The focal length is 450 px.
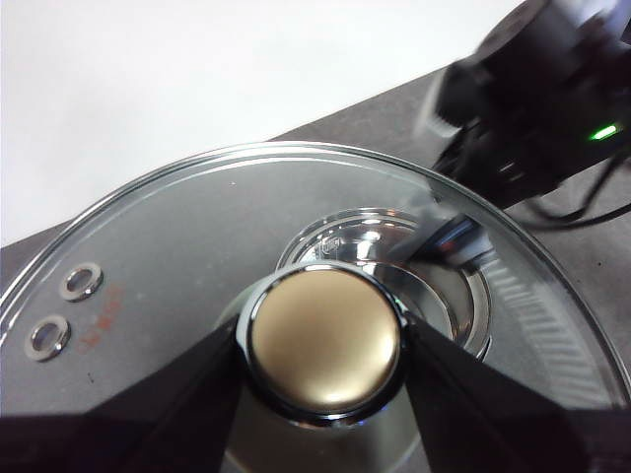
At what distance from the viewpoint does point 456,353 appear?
0.334 ft

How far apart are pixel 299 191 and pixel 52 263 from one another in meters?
0.532

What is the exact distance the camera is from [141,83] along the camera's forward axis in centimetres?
64.8

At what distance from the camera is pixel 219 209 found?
0.745 m

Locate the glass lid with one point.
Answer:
(188, 237)

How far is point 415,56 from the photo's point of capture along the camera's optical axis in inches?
38.26

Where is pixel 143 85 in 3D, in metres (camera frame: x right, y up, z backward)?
(-0.260, 0.220, -0.652)

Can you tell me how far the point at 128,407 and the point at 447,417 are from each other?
6.0 centimetres

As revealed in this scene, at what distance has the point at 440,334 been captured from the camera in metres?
0.113

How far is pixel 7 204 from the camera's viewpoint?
64.7cm

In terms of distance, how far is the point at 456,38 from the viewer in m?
1.014

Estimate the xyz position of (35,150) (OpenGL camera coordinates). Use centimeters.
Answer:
(-39.6, 12.0, -62.1)

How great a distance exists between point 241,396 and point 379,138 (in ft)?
2.649

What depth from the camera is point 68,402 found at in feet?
1.799

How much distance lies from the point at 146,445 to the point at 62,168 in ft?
2.312

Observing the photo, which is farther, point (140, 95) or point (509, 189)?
point (140, 95)

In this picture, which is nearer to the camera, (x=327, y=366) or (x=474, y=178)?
(x=327, y=366)
